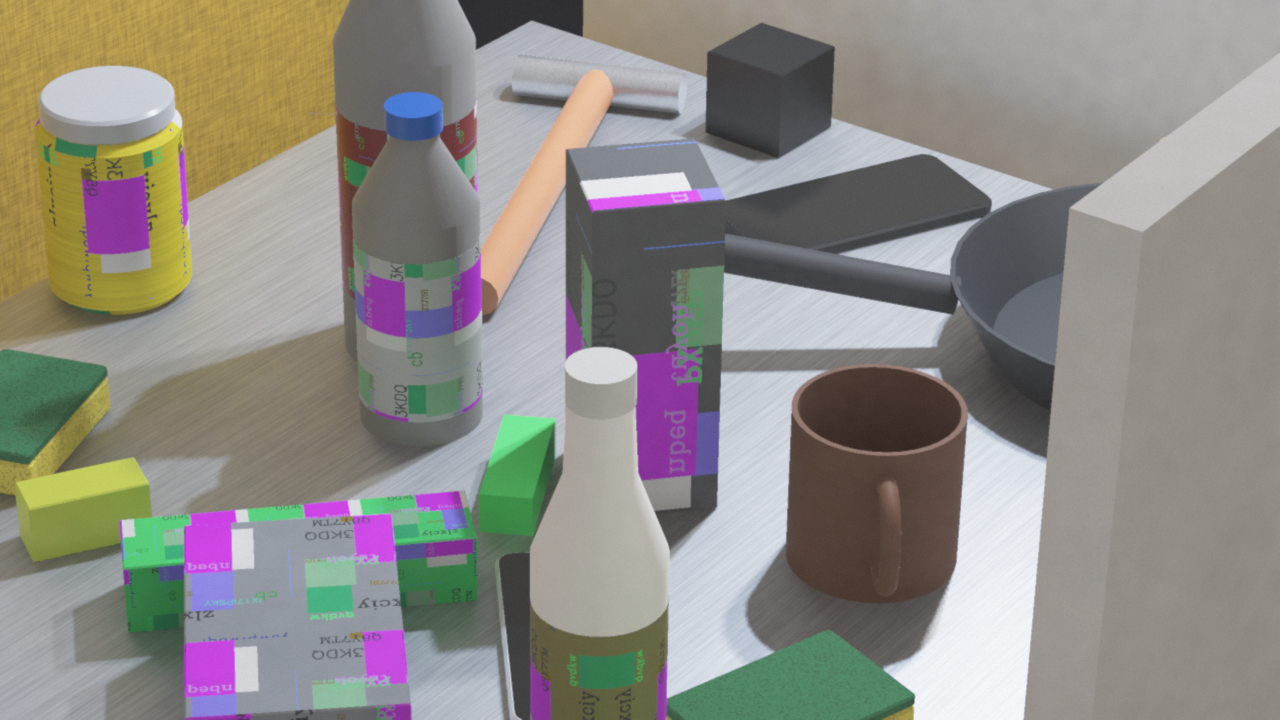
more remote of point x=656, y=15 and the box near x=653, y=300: Point x=656, y=15.
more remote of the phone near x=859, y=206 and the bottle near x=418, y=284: The phone.
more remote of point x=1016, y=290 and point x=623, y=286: Point x=1016, y=290.
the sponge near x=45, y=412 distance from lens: 1.67 m.
